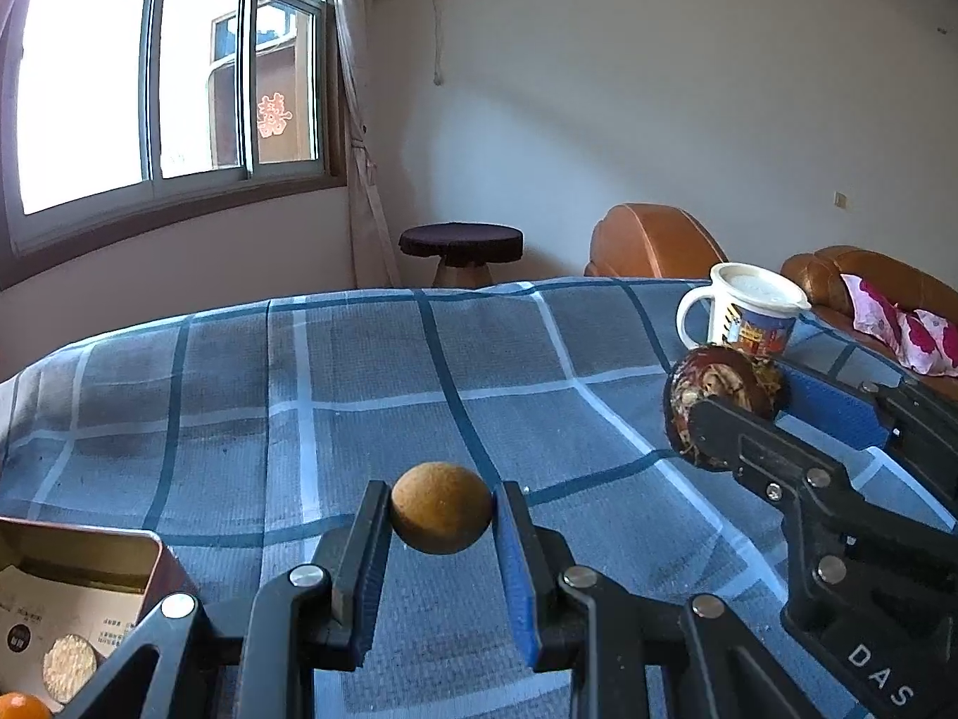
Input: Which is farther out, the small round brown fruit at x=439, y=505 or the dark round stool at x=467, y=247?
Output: dark round stool
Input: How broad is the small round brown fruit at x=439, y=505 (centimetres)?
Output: 2.6
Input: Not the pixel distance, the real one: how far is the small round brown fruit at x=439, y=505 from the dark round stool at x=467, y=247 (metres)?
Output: 1.978
